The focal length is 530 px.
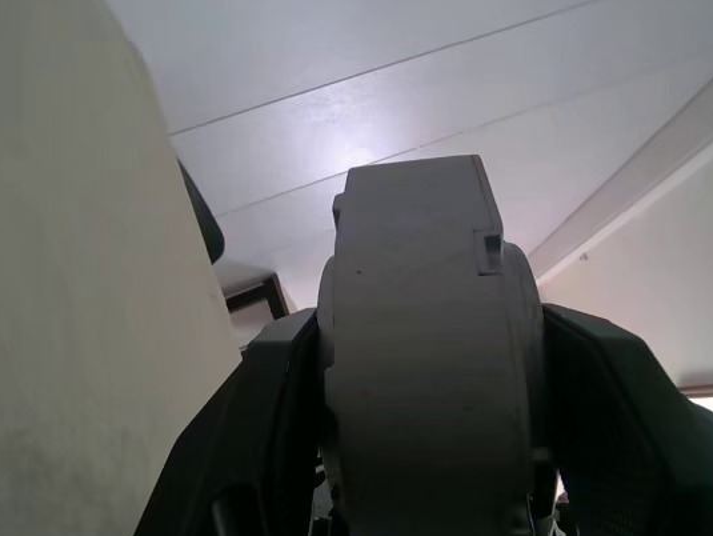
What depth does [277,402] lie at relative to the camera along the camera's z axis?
71mm

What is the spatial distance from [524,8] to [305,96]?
40.0 centimetres

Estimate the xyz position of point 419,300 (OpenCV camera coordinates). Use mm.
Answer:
(10, 5, 85)

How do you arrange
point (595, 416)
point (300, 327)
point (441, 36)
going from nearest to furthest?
1. point (595, 416)
2. point (300, 327)
3. point (441, 36)

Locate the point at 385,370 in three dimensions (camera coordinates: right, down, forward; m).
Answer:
(0.004, 0.016, 0.080)

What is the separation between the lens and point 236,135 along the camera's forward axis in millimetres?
980

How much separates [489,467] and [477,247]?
36mm

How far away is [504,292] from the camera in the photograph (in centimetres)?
8.4

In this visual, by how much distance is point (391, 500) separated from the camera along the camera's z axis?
0.079m

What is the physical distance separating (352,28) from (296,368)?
0.861 meters

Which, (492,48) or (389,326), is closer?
(389,326)

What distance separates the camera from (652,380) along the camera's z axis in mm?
67

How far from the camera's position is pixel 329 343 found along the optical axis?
8.7 cm

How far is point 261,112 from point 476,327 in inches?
36.58

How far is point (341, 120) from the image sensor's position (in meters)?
1.010

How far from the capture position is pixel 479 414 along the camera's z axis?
0.249ft

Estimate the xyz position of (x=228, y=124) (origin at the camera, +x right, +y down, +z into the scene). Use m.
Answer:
(-0.228, -0.256, 0.951)

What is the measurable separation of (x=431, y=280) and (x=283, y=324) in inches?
1.12

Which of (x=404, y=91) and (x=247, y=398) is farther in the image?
(x=404, y=91)

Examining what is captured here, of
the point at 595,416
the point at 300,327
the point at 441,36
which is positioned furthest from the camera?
the point at 441,36

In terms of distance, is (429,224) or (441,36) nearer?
(429,224)

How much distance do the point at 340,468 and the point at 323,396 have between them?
1.1cm

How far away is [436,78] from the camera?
96.9 centimetres
